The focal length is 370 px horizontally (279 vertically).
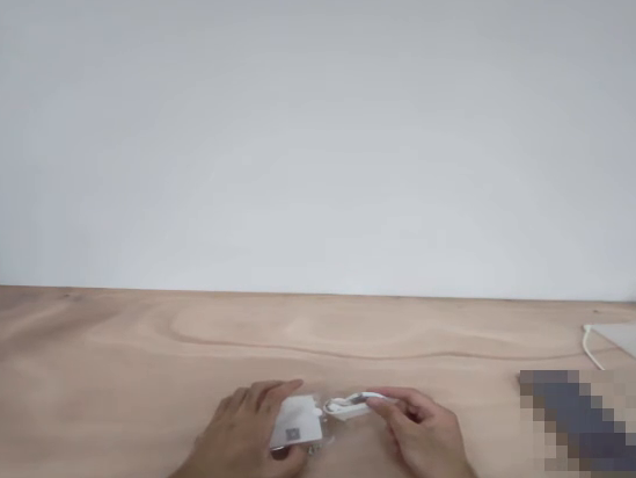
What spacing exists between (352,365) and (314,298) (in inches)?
9.16

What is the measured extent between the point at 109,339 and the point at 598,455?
635 millimetres

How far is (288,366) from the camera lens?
1.529 feet

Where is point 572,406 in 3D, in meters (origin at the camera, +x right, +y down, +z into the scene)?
(0.316, 0.274, 0.404)

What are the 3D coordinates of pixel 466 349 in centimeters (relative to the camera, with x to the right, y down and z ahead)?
(22.9, 22.6, 52.4)

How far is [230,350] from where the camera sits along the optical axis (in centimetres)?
49.2

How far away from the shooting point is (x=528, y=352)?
0.530 meters

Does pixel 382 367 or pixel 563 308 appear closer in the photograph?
pixel 382 367

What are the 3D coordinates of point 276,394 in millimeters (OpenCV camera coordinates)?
(-42, 207, 342)

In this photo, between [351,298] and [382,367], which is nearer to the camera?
[382,367]

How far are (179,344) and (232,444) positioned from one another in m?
0.237

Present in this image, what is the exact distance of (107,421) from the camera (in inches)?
14.79

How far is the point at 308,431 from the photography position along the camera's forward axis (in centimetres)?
34.7

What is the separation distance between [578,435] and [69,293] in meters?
0.803

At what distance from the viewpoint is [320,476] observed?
0.307 metres

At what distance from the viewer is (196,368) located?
45.6 cm

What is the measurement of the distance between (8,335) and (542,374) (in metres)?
0.743

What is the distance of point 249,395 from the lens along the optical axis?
344 millimetres

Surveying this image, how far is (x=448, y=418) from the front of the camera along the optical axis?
1.059 feet

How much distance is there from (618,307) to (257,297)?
2.369ft
